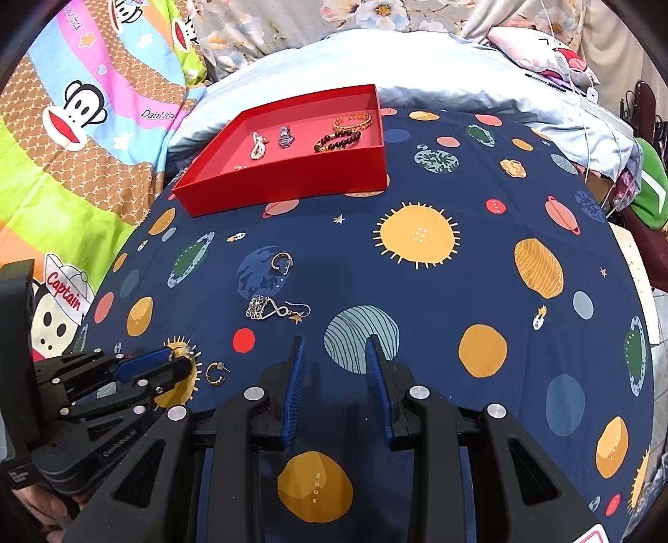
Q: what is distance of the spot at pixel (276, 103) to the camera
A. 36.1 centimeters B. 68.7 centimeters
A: A
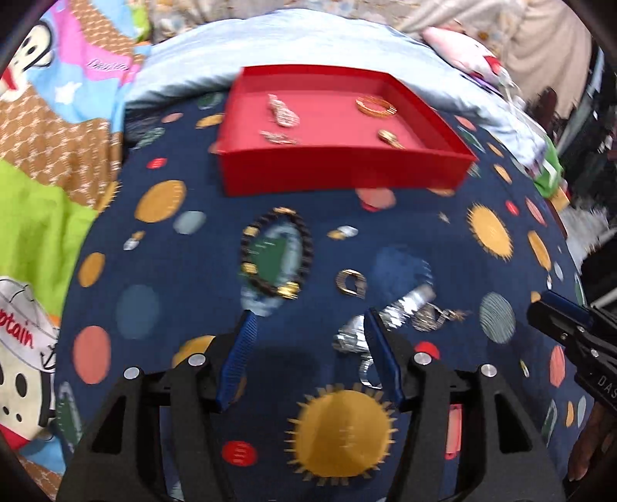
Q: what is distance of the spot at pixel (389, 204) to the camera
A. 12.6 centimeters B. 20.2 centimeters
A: B
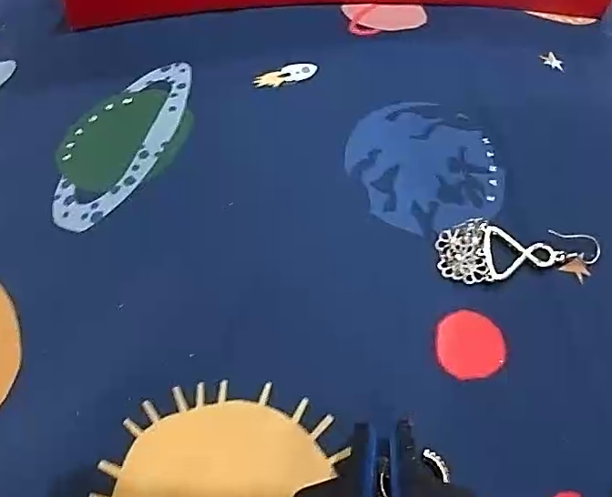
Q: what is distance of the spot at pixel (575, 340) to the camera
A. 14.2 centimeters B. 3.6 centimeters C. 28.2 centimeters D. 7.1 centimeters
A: A
